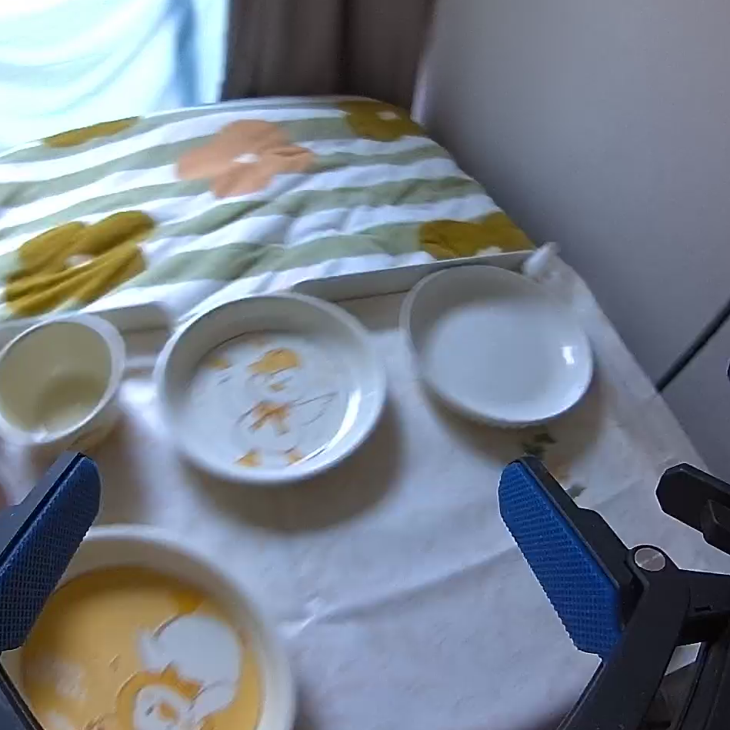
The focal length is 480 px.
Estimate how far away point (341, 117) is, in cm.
107.5
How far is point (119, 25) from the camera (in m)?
1.105
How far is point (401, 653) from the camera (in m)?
0.239
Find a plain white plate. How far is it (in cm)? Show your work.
Location: (269, 388)
Edge pixels: (167, 423), (373, 354)
Size in the image = √((373 - 167)² + (423 - 354)²) = 217 px
Real size ≈ 17.0 cm
Distance = focal length × real size / size in the image = 480 × 17.0 / 217 = 37.6 cm
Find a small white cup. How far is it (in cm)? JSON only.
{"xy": [51, 388], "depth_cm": 34.1}
